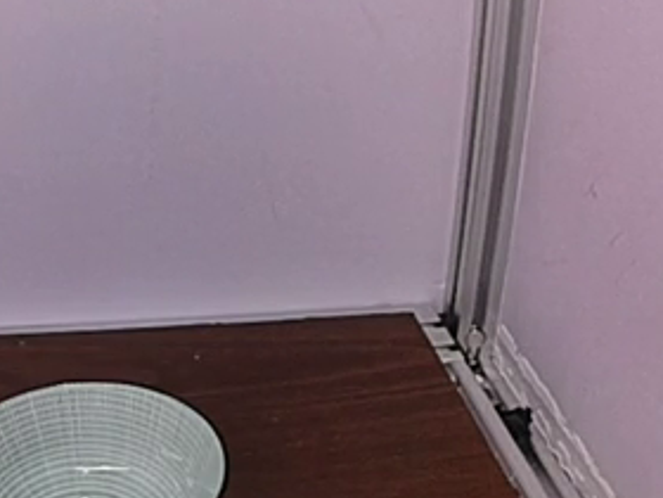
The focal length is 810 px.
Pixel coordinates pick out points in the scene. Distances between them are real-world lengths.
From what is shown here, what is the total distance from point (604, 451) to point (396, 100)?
0.24 meters

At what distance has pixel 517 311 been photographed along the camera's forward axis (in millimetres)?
504

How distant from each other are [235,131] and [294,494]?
0.721 ft

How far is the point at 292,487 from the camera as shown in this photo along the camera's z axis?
0.36m

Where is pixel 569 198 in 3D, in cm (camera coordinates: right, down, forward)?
(13.3, -2.9, 43.5)

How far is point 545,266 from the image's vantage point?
46.5cm

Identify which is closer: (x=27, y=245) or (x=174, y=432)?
(x=174, y=432)

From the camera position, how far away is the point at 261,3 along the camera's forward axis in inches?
17.54

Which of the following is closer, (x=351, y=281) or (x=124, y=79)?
(x=124, y=79)

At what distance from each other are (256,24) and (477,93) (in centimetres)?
13.9

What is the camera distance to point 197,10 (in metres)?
0.44

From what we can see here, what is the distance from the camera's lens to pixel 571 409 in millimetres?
437

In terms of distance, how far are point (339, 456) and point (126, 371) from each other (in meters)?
0.14

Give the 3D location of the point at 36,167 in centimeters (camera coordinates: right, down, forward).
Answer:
(-17.5, -5.0, 45.5)

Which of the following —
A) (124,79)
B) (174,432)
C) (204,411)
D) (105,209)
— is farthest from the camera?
(105,209)

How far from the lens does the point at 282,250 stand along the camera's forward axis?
20.10 inches

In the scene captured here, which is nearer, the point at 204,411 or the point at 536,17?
the point at 204,411

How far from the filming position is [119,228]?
19.01 inches

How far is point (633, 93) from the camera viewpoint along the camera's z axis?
1.205 ft

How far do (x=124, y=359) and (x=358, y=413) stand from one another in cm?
14.0

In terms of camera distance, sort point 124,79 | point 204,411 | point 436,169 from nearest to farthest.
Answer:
1. point 204,411
2. point 124,79
3. point 436,169

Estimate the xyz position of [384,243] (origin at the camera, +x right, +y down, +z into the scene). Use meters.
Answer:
(0.035, -0.004, 0.523)

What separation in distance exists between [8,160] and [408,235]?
0.26 m
